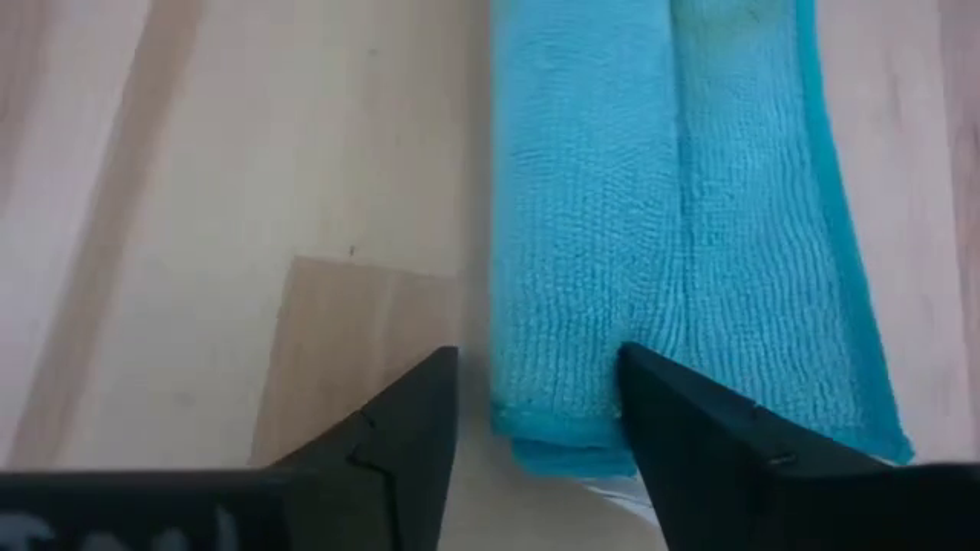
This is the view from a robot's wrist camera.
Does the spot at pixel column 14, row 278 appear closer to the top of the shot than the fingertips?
yes
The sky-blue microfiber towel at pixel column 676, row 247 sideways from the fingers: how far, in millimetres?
30 millimetres to the right
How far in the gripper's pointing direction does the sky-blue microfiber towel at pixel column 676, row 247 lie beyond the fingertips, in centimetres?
0.9 centimetres
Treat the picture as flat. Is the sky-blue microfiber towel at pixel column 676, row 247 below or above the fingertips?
above
